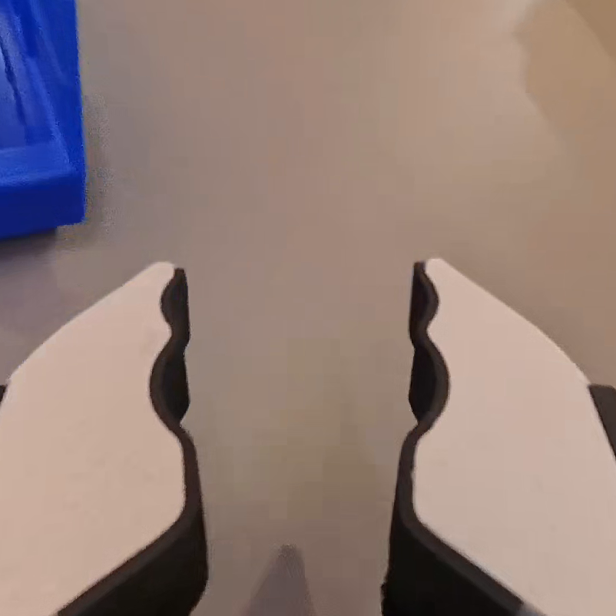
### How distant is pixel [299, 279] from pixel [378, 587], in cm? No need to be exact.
About 12 centimetres

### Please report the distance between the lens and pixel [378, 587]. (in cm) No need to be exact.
About 19 centimetres

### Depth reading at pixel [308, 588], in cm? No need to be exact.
About 19 centimetres

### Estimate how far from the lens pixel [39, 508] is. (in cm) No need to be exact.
About 7 centimetres

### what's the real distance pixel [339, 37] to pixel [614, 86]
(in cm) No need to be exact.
About 17 centimetres

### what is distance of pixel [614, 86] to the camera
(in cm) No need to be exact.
About 37 centimetres

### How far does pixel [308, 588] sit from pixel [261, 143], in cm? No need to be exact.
About 19 centimetres

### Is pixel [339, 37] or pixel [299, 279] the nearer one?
Pixel [299, 279]

